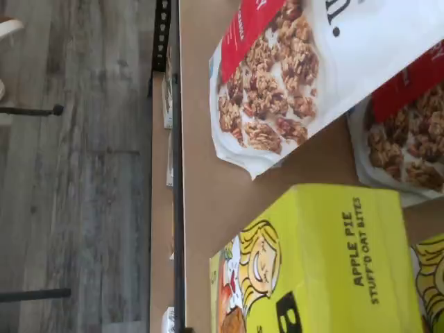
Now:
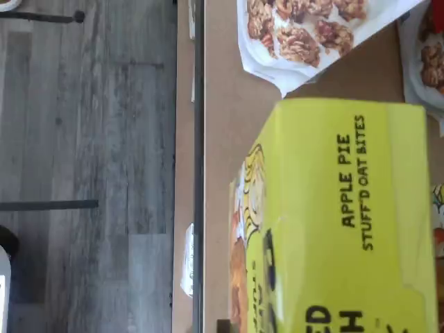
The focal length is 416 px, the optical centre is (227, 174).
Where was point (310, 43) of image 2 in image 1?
[272, 135]
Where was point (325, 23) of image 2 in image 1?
[284, 120]
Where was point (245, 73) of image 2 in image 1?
[219, 159]
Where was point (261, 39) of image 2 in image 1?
[232, 132]
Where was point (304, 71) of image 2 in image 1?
[269, 157]
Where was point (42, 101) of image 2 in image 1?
[18, 190]
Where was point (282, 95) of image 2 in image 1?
[252, 178]
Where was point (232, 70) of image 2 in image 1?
[207, 158]
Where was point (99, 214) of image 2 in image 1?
[72, 303]
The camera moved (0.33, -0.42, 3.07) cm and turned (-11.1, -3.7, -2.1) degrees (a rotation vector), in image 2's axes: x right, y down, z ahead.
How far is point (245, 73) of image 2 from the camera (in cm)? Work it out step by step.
Match in image 1: (219, 159)
Lens distortion: small
Without the rotation = (219, 159) rotated by (11.1, 3.7, 2.1) degrees = (248, 77)
Parallax in y = 77 − 73 = 4 px, too small to triangulate
Depth ≈ 29.5 cm
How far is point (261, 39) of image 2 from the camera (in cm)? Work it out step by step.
Match in image 1: (232, 132)
Lens distortion: small
Without the rotation = (232, 132) rotated by (11.1, 3.7, 2.1) degrees = (263, 48)
Parallax in y = 48 − 39 = 9 px, too small to triangulate
Depth ≈ 26.1 cm
